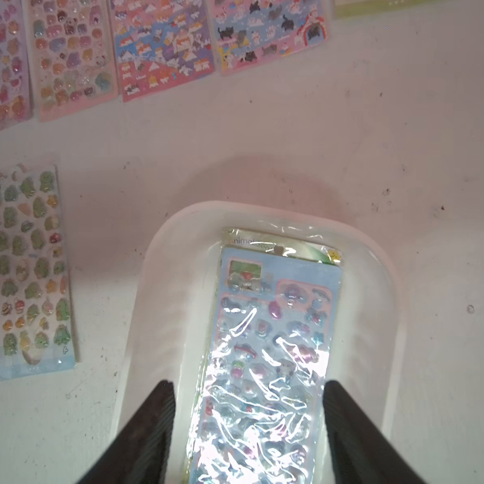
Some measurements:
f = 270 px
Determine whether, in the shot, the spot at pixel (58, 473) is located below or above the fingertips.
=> below
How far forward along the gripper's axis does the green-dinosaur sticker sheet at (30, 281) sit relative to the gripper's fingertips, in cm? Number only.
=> 16.5
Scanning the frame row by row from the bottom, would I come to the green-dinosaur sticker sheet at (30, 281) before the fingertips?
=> no
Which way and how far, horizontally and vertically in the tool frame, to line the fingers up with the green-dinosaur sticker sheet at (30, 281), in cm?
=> left: 22.2 / down: 6.8
